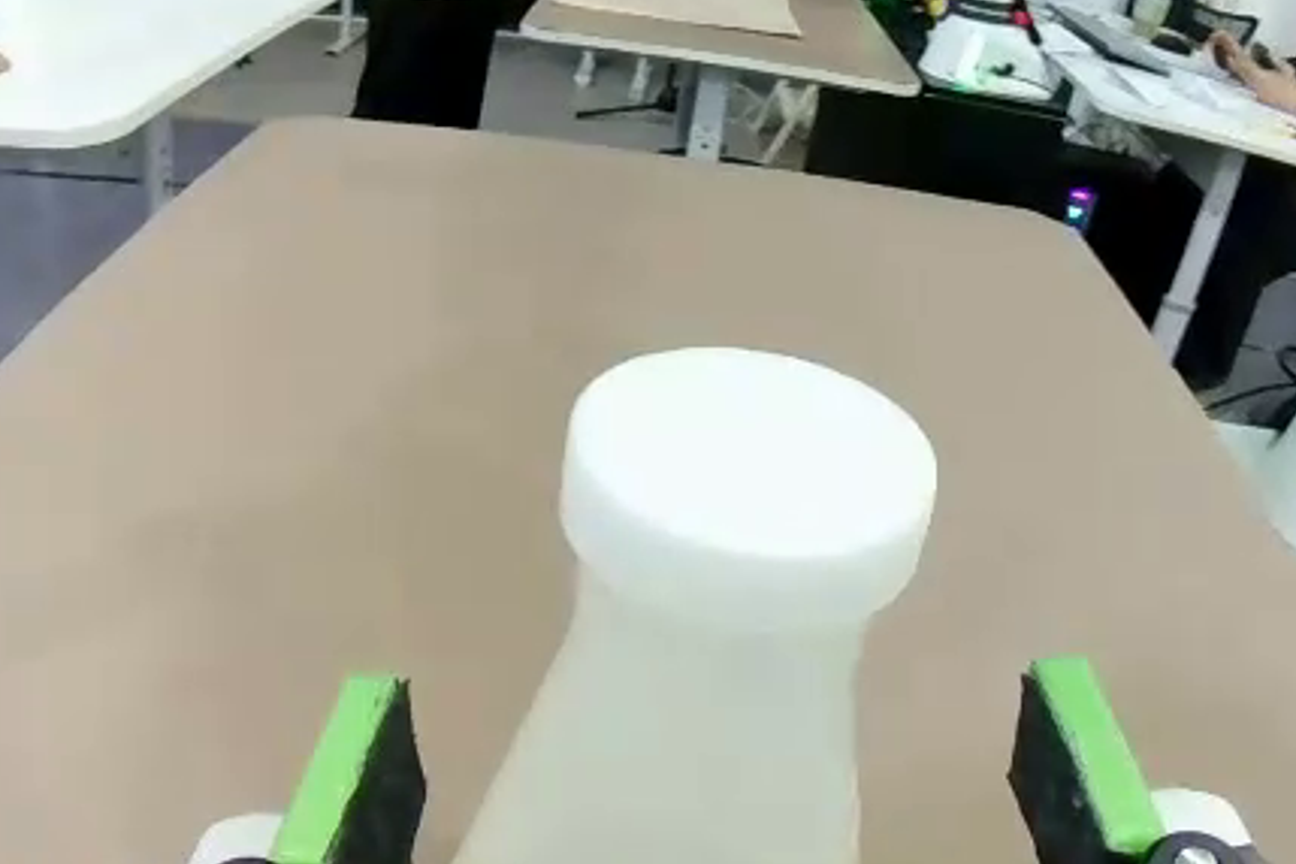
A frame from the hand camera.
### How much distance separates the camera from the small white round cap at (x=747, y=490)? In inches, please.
5.3

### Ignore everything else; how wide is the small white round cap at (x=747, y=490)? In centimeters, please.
4.7

